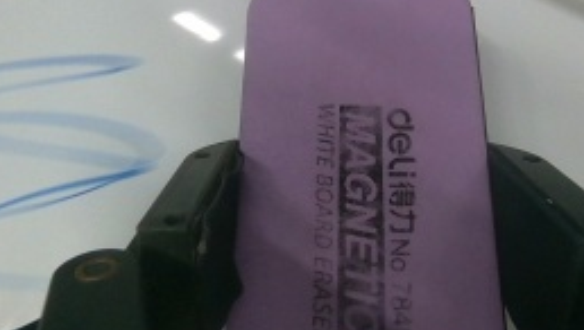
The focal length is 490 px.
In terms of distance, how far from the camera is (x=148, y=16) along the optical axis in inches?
5.71

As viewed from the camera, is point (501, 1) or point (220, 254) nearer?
point (220, 254)

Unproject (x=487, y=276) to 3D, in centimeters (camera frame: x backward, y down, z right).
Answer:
(-8.1, 1.9, 3.3)

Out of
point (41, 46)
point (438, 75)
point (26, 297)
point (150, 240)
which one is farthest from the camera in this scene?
point (41, 46)

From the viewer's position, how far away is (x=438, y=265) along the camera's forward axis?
82mm

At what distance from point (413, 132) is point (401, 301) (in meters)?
0.03

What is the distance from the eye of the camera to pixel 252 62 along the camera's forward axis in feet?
0.31

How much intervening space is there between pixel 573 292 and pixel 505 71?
0.266 feet

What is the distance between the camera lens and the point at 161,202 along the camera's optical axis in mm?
76

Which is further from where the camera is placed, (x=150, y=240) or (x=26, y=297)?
(x=26, y=297)

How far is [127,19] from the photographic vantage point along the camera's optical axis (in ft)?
0.48

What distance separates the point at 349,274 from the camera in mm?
83

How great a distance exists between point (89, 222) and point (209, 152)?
54 millimetres

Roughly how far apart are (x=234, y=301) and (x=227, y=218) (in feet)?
0.05

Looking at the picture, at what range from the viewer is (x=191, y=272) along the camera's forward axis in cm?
7.0

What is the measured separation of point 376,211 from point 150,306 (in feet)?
0.13

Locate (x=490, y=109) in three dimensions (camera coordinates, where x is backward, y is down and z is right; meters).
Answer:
(-0.129, -0.015, 0.053)

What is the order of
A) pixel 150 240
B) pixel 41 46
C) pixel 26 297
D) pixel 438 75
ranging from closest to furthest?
1. pixel 150 240
2. pixel 438 75
3. pixel 26 297
4. pixel 41 46

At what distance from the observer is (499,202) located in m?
0.08

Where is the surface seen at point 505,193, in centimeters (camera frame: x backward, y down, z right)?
(-8.0, 0.5, 3.6)

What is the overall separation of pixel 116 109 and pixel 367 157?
0.08 meters

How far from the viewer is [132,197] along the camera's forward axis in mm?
129
